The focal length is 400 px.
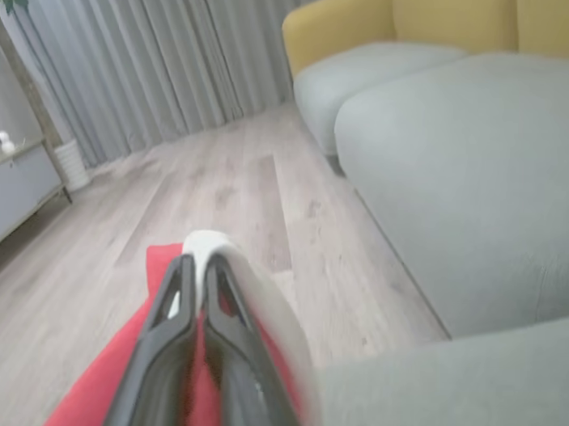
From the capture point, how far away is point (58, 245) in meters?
1.932

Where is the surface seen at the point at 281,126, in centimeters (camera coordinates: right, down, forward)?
(-3.1, -59.3, 281.9)

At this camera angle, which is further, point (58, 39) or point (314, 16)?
point (58, 39)

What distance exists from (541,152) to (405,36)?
1.949 metres

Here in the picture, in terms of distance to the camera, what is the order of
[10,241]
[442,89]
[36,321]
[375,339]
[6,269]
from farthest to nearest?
[10,241] > [6,269] > [36,321] > [442,89] > [375,339]

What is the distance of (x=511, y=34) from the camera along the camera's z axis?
149.3 cm

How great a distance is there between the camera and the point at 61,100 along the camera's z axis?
3317 mm

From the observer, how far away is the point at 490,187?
2.152ft

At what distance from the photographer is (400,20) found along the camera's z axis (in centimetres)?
242.2

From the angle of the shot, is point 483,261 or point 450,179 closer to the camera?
point 483,261

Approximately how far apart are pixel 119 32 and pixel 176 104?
29.49 inches

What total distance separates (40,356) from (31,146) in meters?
1.678

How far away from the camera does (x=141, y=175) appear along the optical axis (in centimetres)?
278.0

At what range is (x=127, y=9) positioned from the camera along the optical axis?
123.26 inches

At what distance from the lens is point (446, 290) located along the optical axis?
2.216ft

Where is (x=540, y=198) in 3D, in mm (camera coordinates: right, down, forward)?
(327, -17, 590)

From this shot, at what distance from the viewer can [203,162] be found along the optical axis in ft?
8.461

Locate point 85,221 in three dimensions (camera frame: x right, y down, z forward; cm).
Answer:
(-116.2, 4.7, 216.2)

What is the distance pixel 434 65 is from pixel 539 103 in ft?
2.174

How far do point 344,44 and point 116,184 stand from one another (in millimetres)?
1756

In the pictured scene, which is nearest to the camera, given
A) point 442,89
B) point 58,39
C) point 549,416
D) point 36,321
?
point 549,416

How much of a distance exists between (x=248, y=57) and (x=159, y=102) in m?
0.847

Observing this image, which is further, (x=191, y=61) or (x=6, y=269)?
(x=191, y=61)
